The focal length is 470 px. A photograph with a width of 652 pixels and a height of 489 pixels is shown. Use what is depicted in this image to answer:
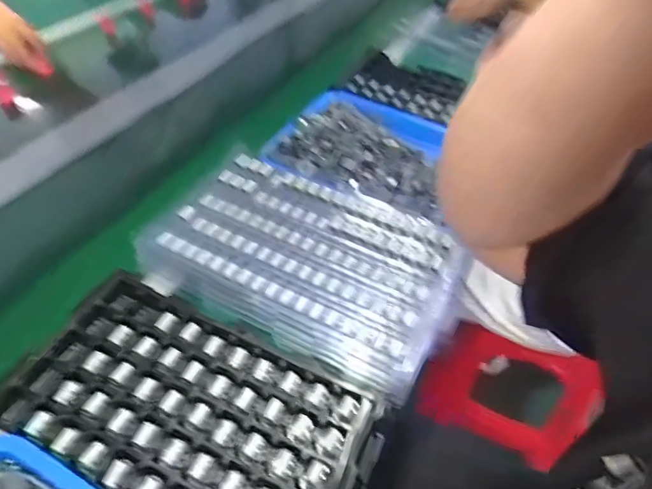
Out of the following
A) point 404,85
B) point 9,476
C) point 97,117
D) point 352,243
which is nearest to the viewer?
point 9,476

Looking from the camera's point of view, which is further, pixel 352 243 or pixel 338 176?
pixel 338 176

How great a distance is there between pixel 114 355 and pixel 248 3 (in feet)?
5.342

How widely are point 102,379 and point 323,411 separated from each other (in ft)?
0.771

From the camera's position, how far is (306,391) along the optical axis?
49.7 cm

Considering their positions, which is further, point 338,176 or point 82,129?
point 82,129

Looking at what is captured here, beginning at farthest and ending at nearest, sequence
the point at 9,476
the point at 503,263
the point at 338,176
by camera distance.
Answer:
1. the point at 338,176
2. the point at 9,476
3. the point at 503,263

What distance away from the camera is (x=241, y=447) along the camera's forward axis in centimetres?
46.4

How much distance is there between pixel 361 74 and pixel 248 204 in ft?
1.572

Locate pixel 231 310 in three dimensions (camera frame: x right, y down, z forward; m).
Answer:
(-0.111, 0.077, 0.549)

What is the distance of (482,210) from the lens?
274 millimetres

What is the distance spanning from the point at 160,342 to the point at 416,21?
1009 mm

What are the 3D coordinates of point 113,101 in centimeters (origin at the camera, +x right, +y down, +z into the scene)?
(-80.2, -53.8, 175.8)

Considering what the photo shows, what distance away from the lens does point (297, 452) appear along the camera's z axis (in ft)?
1.495

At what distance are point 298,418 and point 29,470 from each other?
25.0 cm

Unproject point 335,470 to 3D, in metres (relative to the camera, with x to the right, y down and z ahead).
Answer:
(0.009, 0.212, 0.436)

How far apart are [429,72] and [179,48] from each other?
1.068 metres

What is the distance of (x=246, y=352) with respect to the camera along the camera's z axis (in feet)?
1.714

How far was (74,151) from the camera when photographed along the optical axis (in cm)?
181.8

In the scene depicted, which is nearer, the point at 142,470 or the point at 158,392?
the point at 142,470

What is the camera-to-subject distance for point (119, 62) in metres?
1.623

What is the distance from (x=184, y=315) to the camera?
0.554m

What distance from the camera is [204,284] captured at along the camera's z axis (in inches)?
22.14
